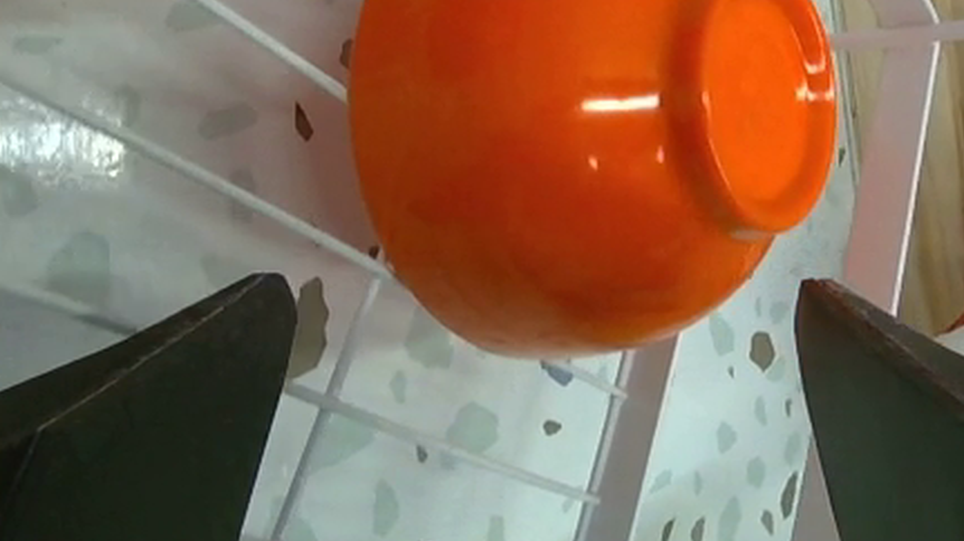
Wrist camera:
Prompt: In this wrist-cam shot, is the dish rack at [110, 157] on the left or the right side of the fingers? Reply in plain English.
Response: Confirmed: left.

Prompt: Along the viewing direction, how far away is the dish rack (cm)? Reply in plain English.
Response: 17.2 centimetres or so.

